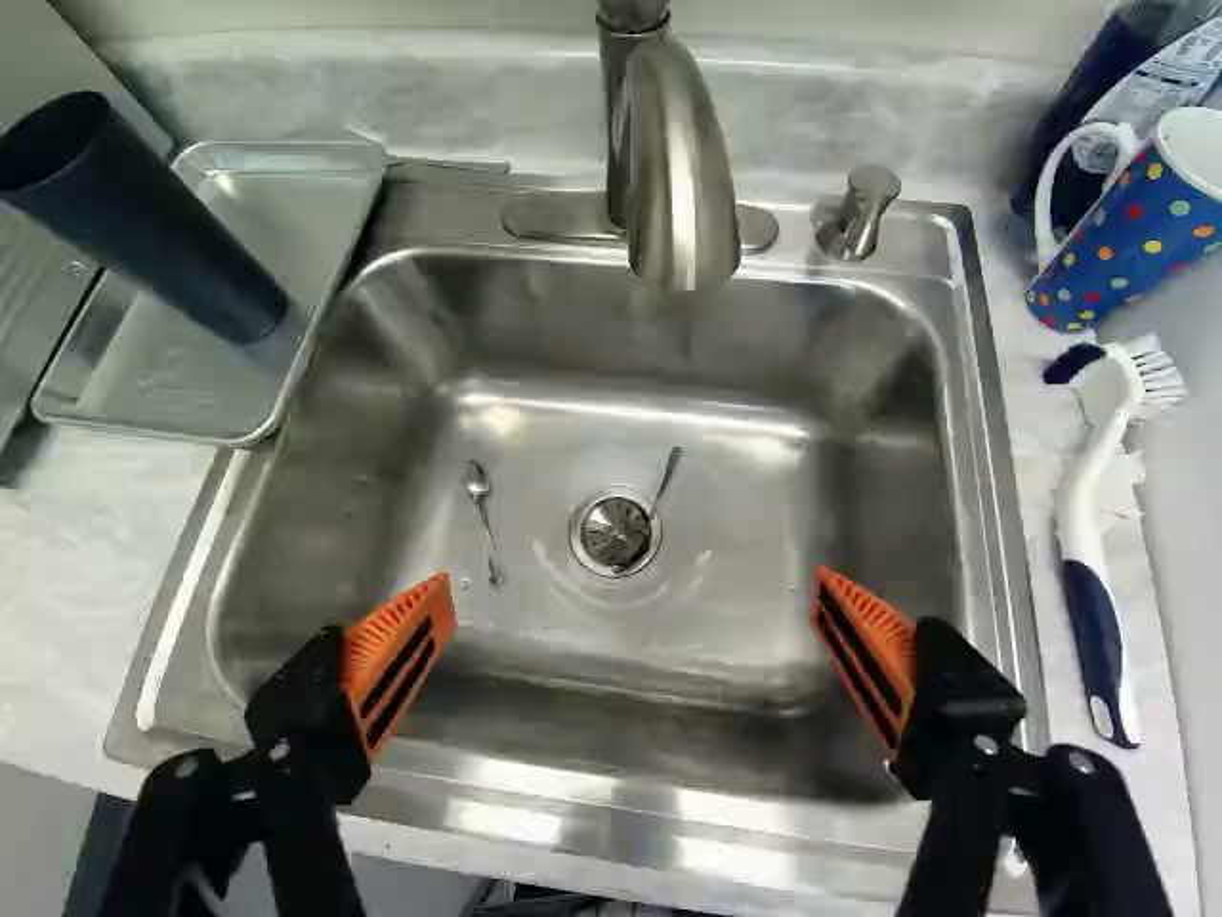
real distance the white brush at (x=1127, y=383) to the metal tray at (x=138, y=367): 78.9 centimeters
farther target (the faucet at (x=669, y=163), the drain): The drain
measured depth of the metal tray at (x=138, y=367): 39.0 centimeters
distance between the dotted mug at (x=1121, y=239) and the faucet at (x=669, y=163): 33.8 centimeters
width of the drain: 10.6 centimeters
